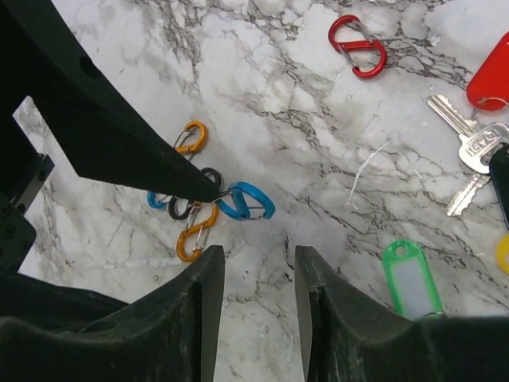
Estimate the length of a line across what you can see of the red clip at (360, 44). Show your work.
True size ≈ 1.9 cm
Edge pixels: (345, 57), (370, 36)
Apparent size = √((370 − 345)² + (57 − 36)²) = 33 px
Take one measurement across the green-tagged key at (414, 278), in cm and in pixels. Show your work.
True size ≈ 2.2 cm
Edge pixels: (390, 287), (430, 273)
Apparent size = √((430 − 390)² + (287 − 273)²) = 42 px
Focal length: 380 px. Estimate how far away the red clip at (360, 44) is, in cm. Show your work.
Depth = focal length × true size ÷ apparent size = 380 × 1.9 ÷ 33 = 21.9 cm
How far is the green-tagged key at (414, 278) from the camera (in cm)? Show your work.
Depth = focal length × true size ÷ apparent size = 380 × 2.2 ÷ 42 = 19.9 cm
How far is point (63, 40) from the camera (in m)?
0.140
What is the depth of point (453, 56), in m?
0.207
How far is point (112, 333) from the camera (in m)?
0.066
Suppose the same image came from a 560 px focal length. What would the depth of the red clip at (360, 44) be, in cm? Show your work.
Depth = focal length × true size ÷ apparent size = 560 × 1.9 ÷ 33 = 32.2 cm
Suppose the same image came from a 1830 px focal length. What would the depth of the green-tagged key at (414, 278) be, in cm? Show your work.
Depth = focal length × true size ÷ apparent size = 1830 × 2.2 ÷ 42 = 95.9 cm
